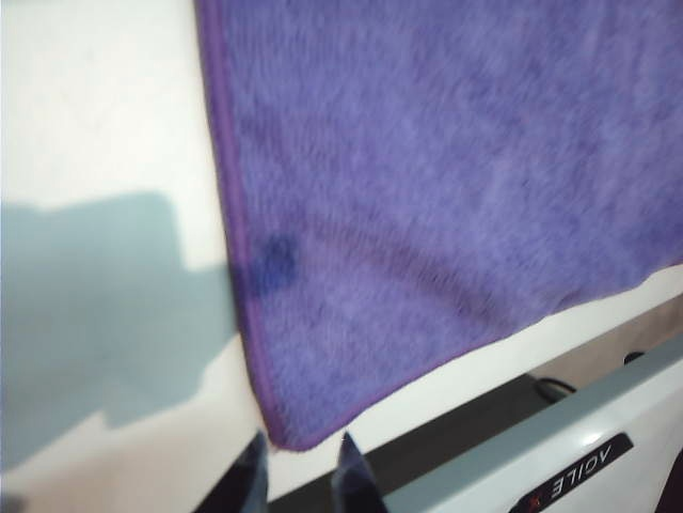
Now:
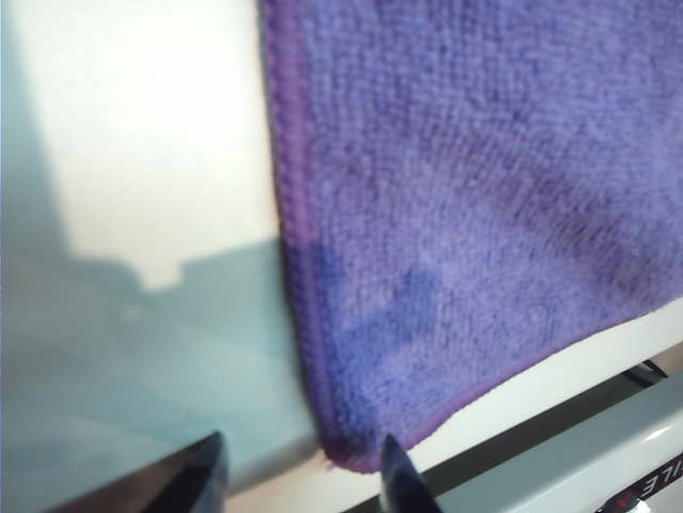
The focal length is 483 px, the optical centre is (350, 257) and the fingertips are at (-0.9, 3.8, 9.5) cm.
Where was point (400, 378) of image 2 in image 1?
[321, 383]
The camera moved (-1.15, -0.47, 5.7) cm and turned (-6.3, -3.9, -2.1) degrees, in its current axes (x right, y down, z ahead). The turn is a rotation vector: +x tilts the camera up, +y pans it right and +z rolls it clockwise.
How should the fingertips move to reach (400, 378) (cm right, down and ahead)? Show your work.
Match in image 1: (321, 383)
Lens distortion: small
Corrected for the turn = (321, 383) rotated by (6.3, 3.9, 2.1) degrees = (351, 327)
Shift in y = 327 - 378 = -51 px
Pixels from centre = 327 - 257 = 70 px
Depth = (focal length * move down - pixels from centre * move ahead) / shift = (483 * (-0.47) - 70 * 5.7) / (-51) = (-227.01 - 399) / (-51) = -626.01 / (-51) = 12.3 cm
Right of the camera = (x - centre x) * depth / focal length = (400 - 350) * 12.3 / 483 = 1.3 cm
Down from the camera = (y - centre y) * depth / focal length = (378 - 257) * 12.3 / 483 = 3.1 cm
Offset = (right, down, depth) - fingertips = (1.3, 3.1, 12.3) - (-0.9, 3.8, 9.5) = (2.2, -0.7, 2.8) cm
Between the fingers? no
